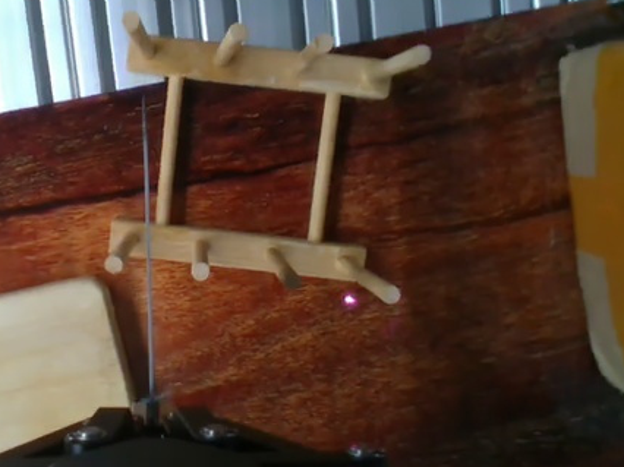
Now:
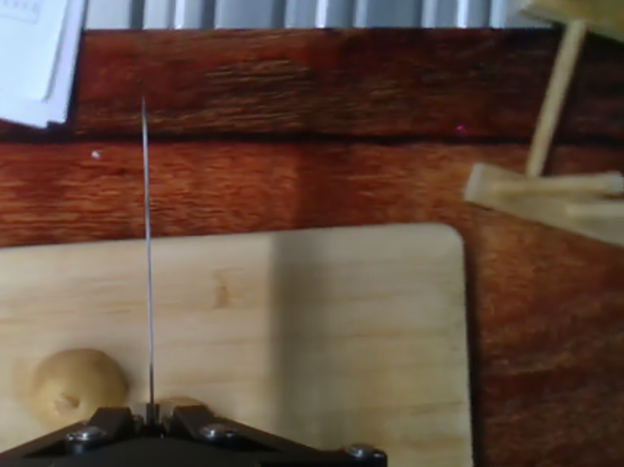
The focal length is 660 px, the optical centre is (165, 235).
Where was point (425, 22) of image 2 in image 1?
[54, 97]
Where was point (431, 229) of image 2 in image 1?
[76, 284]
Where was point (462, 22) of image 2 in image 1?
[84, 91]
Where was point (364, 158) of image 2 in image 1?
[19, 228]
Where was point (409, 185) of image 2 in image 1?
[64, 244]
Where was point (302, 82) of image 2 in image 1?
out of view
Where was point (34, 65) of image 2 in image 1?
out of view
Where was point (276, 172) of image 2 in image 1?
out of view
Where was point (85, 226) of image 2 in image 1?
out of view
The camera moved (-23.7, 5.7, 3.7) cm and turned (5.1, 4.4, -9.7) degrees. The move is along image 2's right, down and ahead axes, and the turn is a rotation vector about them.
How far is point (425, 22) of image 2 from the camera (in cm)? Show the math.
Match in image 1: (54, 97)
Lens distortion: small
Without the rotation = (54, 97) rotated by (-5.1, -4.4, 9.7) degrees = (24, 135)
Disparity in x = 24 - 425 = -401 px
Pixels from centre = 24 - 165 = -141 px
Depth = (focal length × move right - pixels from centre × move ahead) / disparity = (660 × (-23.7) - (-141) × 3.7) / (-401) = (-15642 - (-521.7)) / (-401) = -15120.3 / (-401) = 37.7 cm
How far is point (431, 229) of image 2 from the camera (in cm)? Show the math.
Match in image 1: (76, 284)
Lens distortion: small
Without the rotation = (76, 284) rotated by (-5.1, -4.4, 9.7) degrees = (11, 324)
Disparity in x = 11 - 431 = -420 px
Pixels from centre = 11 - 165 = -154 px
Depth = (focal length × move right - pixels from centre × move ahead) / disparity = (660 × (-23.7) - (-154) × 3.7) / (-420) = (-15642 - (-569.8)) / (-420) = -15072.2 / (-420) = 35.9 cm
